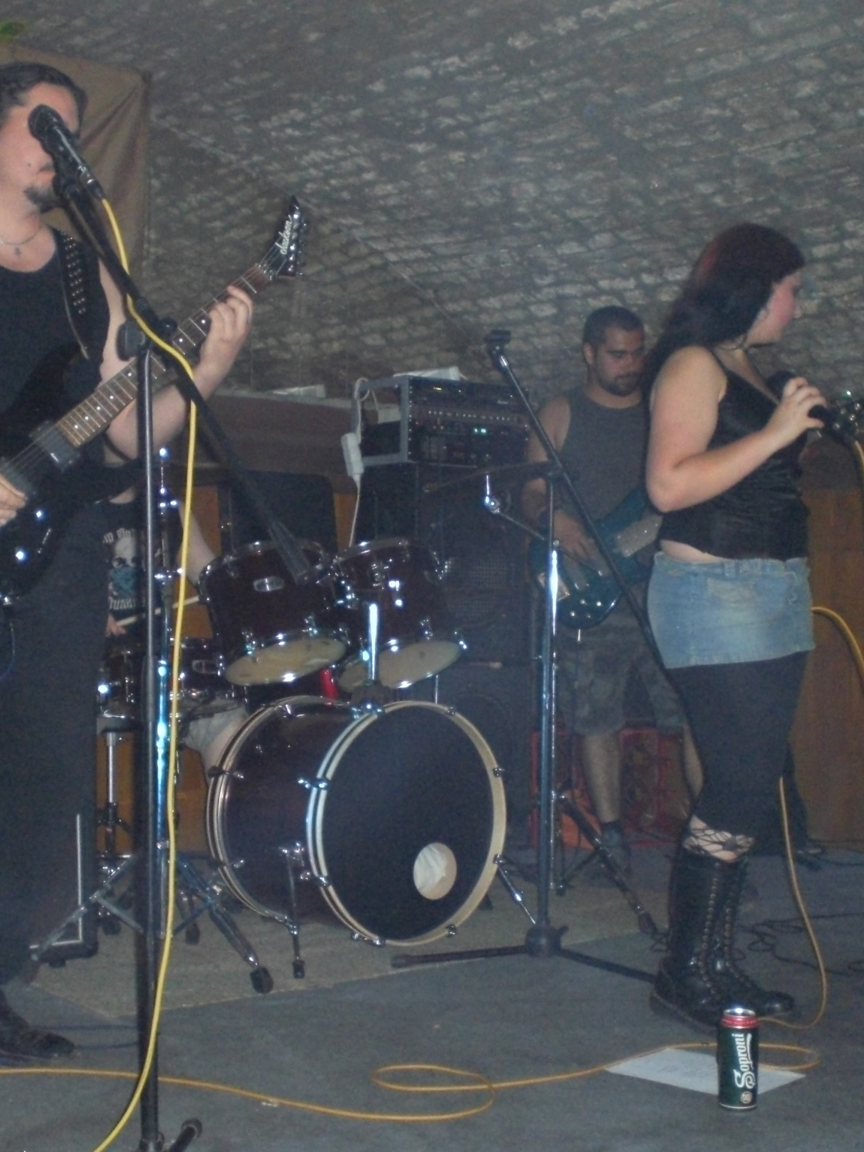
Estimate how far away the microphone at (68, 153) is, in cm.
270.0
